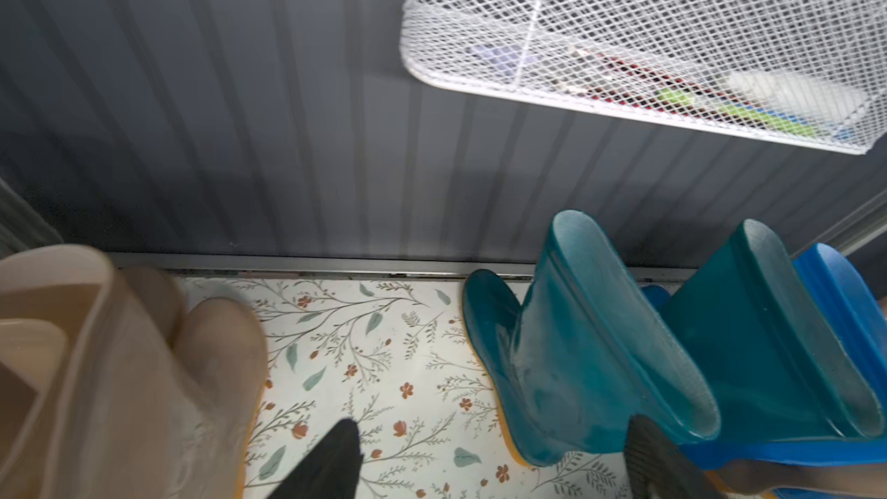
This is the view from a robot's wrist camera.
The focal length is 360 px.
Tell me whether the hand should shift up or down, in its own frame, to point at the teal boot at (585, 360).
down
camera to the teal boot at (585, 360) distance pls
0.261 meters
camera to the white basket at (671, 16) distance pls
0.215 meters
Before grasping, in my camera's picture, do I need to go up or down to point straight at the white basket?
up
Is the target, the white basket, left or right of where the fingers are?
right
